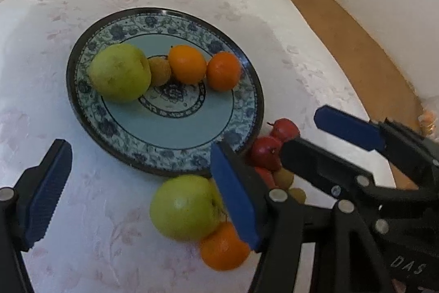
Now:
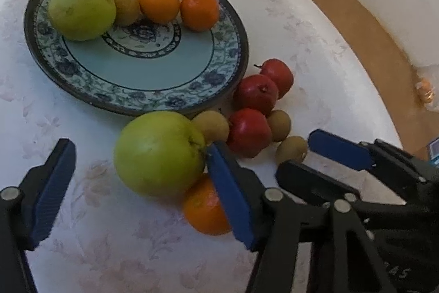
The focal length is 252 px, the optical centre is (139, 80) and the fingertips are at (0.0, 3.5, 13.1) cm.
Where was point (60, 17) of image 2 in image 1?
[102, 85]
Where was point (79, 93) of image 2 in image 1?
[119, 154]
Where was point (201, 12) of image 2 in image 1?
[225, 77]
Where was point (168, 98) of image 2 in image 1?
[193, 157]
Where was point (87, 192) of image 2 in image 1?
[123, 233]
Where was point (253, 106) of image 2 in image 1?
[263, 166]
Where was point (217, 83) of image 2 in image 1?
[234, 143]
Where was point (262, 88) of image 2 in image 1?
[272, 150]
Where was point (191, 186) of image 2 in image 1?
[208, 233]
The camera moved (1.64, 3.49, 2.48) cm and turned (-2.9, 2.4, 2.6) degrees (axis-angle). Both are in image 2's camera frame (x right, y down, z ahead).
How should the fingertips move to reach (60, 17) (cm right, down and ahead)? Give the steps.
Same point in image 1: (102, 85)
Lens distortion: small
With the camera's turn undone = (102, 85) rotated by (2.9, -2.4, -2.6) degrees = (91, 74)
Disparity in y = 74 - 17 = 57 px
Pixels from centre = 74 - 80 = -6 px
Depth = (focal length * move down - pixels from centre * move ahead) / disparity = (252 * 3.49 - (-6) * 2.48) / 57 = (879.48 - (-14.88)) / 57 = 894.36 / 57 = 15.7 cm
Right of the camera ≈ -5.2 cm
Down from the camera ≈ -4.1 cm
From the fingertips = (right, down, depth) - fingertips = (-5.2, -4.1, 15.7) - (0.0, 3.5, 13.1) = (-5.2, -7.6, 2.6) cm
Would closing now pinch that exact spot? no
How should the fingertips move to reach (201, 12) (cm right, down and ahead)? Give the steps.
Same point in image 1: (225, 77)
Lens distortion: small
With the camera's turn undone = (225, 77) rotated by (2.9, -2.4, -2.6) degrees = (213, 61)
Disparity in y = 61 - 12 = 49 px
Pixels from centre = 61 - 80 = -19 px
Depth = (focal length * move down - pixels from centre * move ahead) / disparity = (252 * 3.49 - (-19) * 2.48) / 49 = (879.48 - (-47.12)) / 49 = 926.6 / 49 = 18.9 cm
Right of the camera ≈ 4.8 cm
Down from the camera ≈ -5.3 cm
From the fingertips = (right, down, depth) - fingertips = (4.8, -5.3, 18.9) - (0.0, 3.5, 13.1) = (4.8, -8.8, 5.8) cm
Would closing now pinch that exact spot? no
